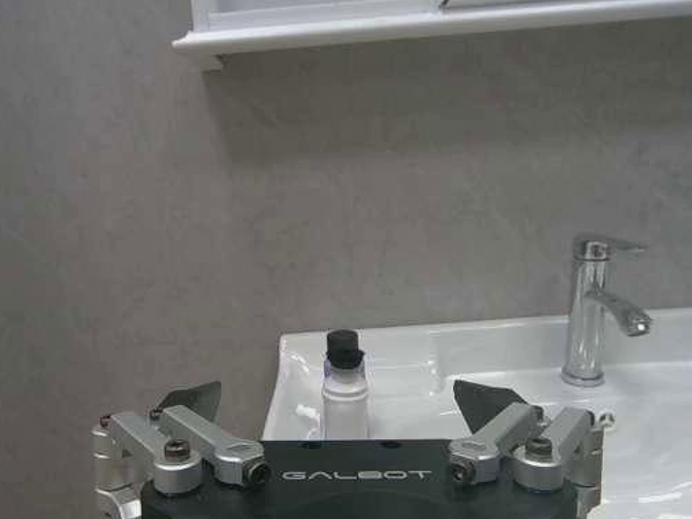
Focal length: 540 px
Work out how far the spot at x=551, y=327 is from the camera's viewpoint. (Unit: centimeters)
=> 75.8 cm
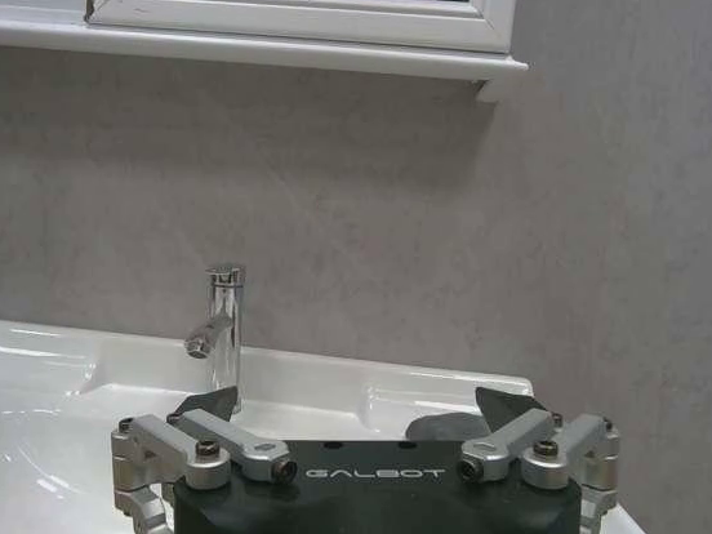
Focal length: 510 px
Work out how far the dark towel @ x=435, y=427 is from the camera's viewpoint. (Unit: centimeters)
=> 57.8 cm
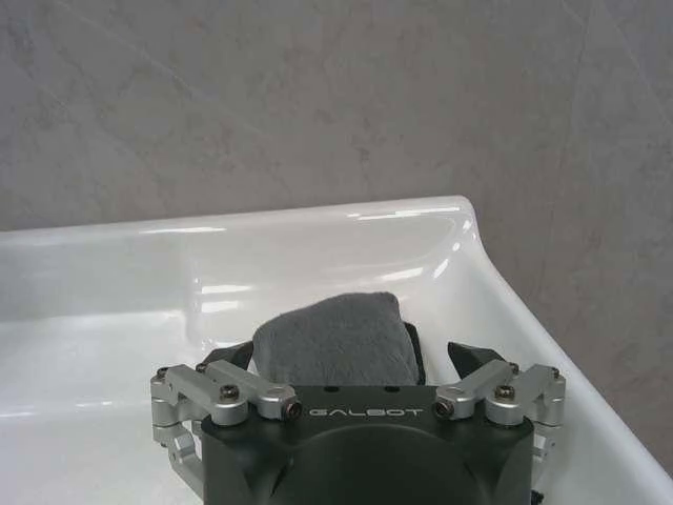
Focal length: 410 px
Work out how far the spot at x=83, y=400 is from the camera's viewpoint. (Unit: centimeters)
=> 25.8 cm
